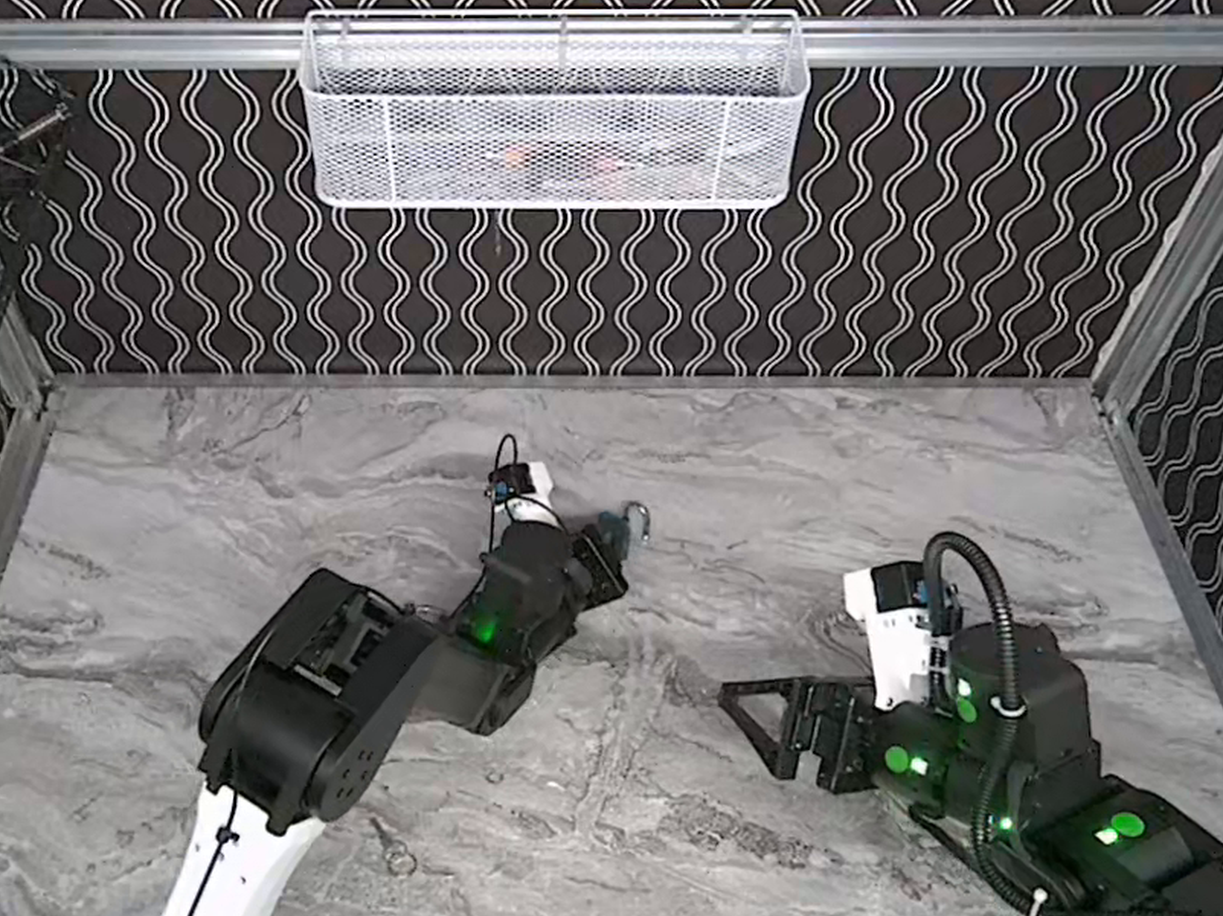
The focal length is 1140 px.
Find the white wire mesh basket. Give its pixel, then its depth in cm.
(470, 118), 61.6 cm
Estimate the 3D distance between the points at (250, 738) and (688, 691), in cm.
47.6
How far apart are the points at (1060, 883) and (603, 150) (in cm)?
66.9
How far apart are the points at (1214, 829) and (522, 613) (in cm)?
58.9
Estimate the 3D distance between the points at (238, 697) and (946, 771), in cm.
41.2
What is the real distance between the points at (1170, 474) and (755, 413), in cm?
43.3
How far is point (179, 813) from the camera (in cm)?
92.9
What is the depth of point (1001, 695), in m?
0.60
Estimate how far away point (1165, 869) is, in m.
0.56
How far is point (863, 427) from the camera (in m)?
1.19
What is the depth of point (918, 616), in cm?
70.5
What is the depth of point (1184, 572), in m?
1.14
